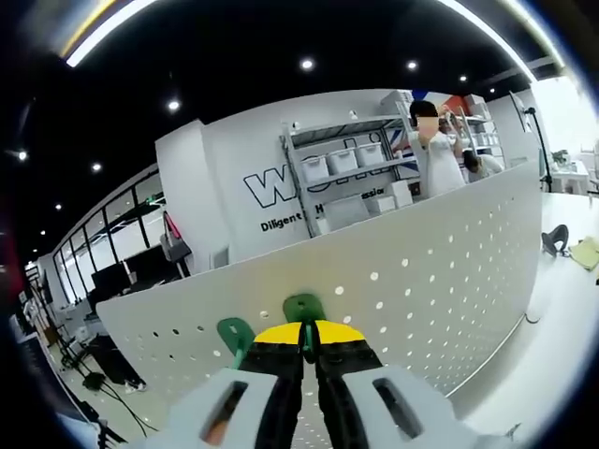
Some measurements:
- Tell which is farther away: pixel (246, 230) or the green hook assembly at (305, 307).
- Pixel (246, 230).
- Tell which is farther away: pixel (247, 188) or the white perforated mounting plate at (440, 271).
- Pixel (247, 188).
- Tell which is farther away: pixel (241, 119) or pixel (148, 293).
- Pixel (241, 119).
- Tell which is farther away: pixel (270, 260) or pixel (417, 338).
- Pixel (417, 338).
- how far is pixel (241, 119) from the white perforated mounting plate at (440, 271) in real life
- 2860 mm.
